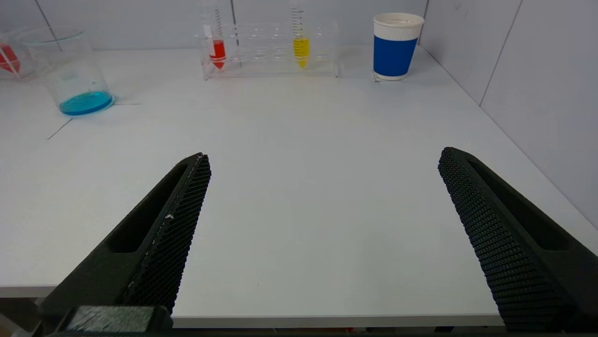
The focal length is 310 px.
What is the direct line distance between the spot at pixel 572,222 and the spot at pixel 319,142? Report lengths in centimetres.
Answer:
around 25.7 centimetres
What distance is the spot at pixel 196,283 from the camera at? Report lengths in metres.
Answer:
around 0.233 metres
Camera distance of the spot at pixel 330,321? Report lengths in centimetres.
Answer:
around 21.3 centimetres
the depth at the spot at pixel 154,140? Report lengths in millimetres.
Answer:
around 388 millimetres
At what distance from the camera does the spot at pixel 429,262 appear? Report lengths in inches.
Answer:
around 9.5 inches
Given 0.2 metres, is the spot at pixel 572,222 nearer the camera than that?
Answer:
no
